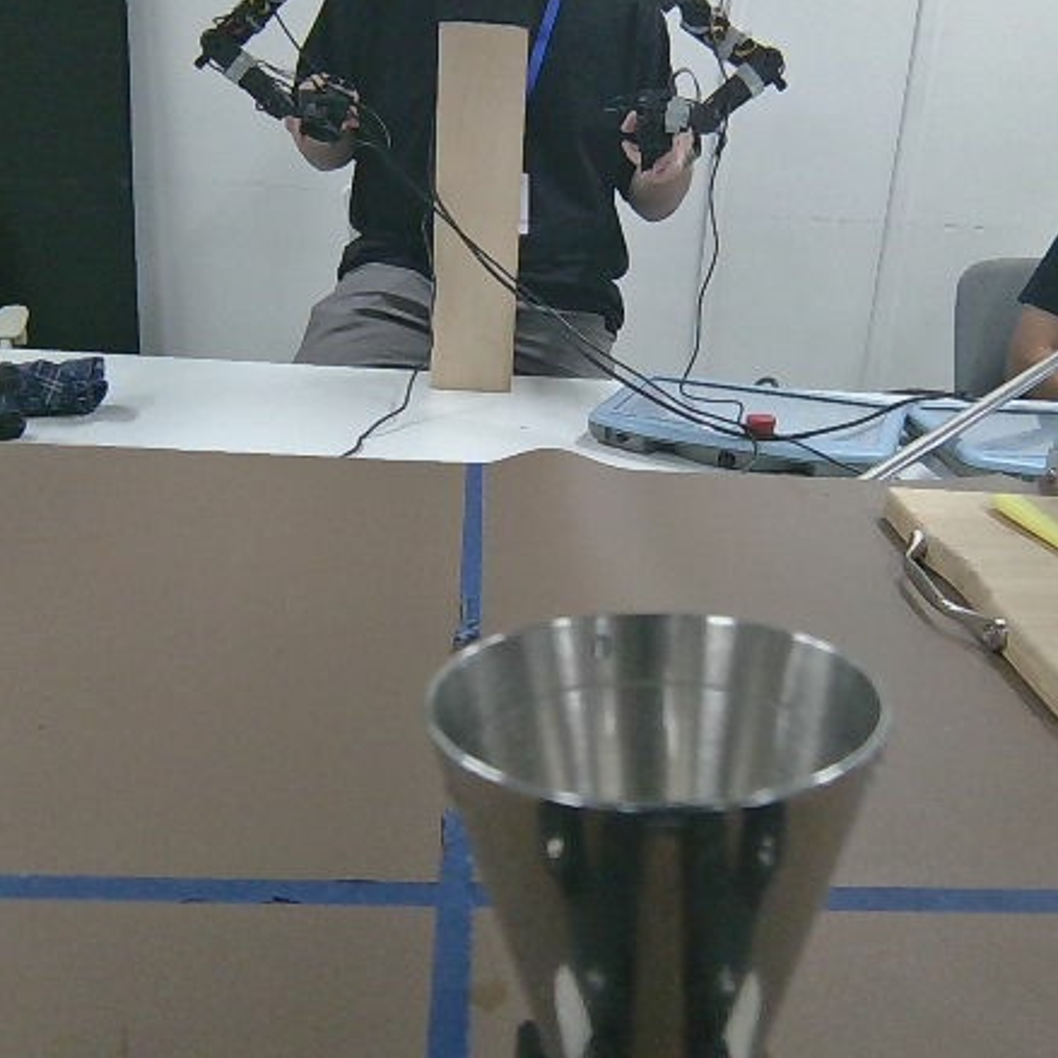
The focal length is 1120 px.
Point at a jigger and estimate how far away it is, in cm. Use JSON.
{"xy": [663, 902], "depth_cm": 19.0}
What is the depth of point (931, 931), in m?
0.316
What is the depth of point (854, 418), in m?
1.152
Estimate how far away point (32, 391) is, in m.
1.047
